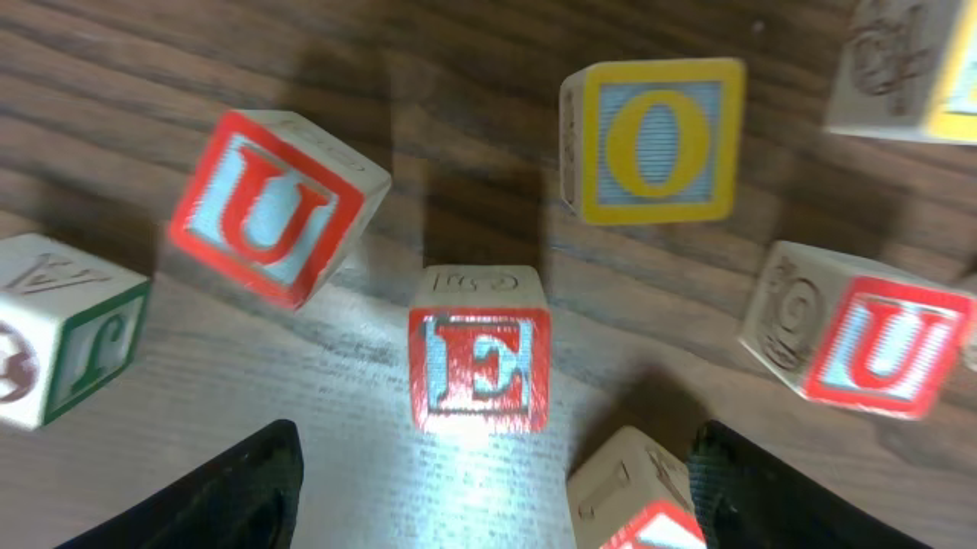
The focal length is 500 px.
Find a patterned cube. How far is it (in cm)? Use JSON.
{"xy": [72, 298], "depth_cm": 11.0}
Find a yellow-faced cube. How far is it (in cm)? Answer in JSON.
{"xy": [649, 112], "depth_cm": 9.1}
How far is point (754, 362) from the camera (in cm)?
14.1
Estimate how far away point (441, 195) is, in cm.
12.6
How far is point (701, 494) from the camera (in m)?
0.088
